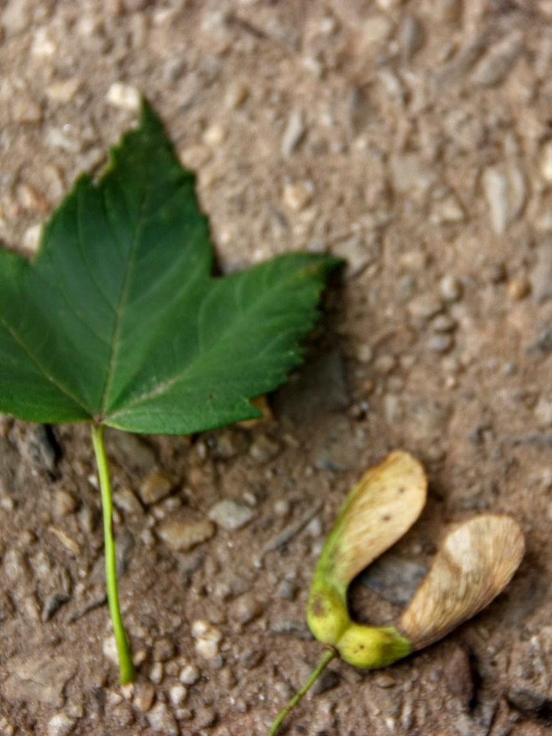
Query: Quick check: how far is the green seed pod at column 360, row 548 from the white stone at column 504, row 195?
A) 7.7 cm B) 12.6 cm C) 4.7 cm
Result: A) 7.7 cm
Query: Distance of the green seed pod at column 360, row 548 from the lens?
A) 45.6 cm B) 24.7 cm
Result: B) 24.7 cm
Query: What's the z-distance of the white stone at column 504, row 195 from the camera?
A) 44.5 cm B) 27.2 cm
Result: B) 27.2 cm
